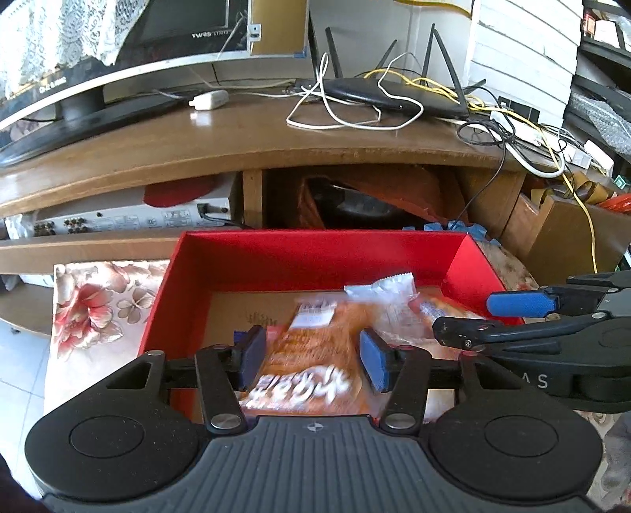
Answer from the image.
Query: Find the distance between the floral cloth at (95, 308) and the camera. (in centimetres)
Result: I'd say 25.3 centimetres.
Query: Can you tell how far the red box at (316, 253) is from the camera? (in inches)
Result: 10.7 inches or so.
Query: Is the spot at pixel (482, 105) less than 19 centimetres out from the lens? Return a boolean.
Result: False
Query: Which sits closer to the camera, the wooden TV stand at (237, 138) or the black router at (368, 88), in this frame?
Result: I'd say the wooden TV stand.
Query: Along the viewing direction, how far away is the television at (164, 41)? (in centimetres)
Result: 30.5 centimetres from the camera.
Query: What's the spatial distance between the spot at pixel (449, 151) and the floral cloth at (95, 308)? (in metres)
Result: My estimate is 0.427 metres.
